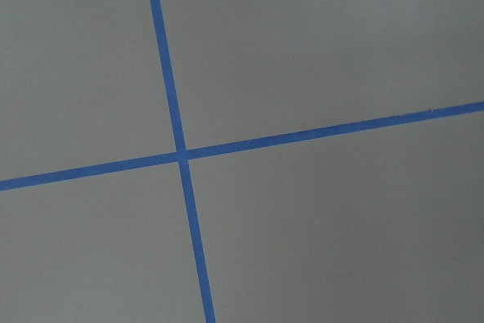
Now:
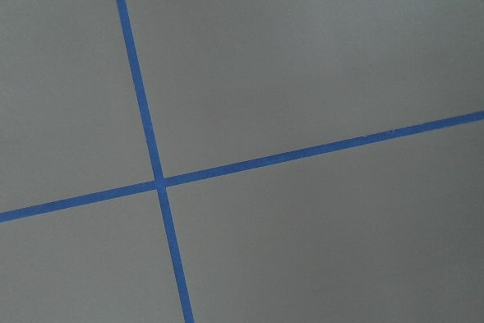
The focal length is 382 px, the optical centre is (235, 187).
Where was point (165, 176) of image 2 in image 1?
[188, 148]
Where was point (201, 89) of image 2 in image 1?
[230, 55]
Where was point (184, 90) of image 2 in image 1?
[212, 56]
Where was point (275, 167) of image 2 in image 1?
[305, 144]
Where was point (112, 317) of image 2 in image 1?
[127, 293]
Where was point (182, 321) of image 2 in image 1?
[199, 301]
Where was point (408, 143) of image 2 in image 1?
[447, 125]
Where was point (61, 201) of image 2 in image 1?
[76, 170]
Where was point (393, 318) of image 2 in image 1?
[418, 307]
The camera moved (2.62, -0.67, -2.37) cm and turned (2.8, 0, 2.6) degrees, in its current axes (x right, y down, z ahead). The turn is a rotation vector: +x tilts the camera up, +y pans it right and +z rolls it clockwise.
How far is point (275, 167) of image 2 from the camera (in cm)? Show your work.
Match in image 1: (305, 144)
Lens distortion: small
Corrected for the turn = (305, 144) rotated by (-2.8, 0, -2.6) degrees = (303, 160)
Disparity in x = 303 - 275 = 28 px
Pixels from centre = 303 - 235 = 68 px
Depth = (focal length * move right - pixels from centre * move ahead) / disparity = (382 * 2.62 - 68 * (-2.37)) / 28 = (1000.84 - (-161.16)) / 28 = 1162 / 28 = 41.5 cm
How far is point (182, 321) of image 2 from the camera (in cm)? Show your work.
Match in image 1: (199, 301)
Lens distortion: small
Corrected for the turn = (199, 301) rotated by (-2.8, 0, -2.6) degrees = (204, 323)
Disparity in x = 204 - 182 = 22 px
Pixels from centre = 204 - 235 = -31 px
Depth = (focal length * move right - pixels from centre * move ahead) / disparity = (382 * 2.62 - (-31) * (-2.37)) / 22 = (1000.84 - 73.47) / 22 = 927.37 / 22 = 42.2 cm
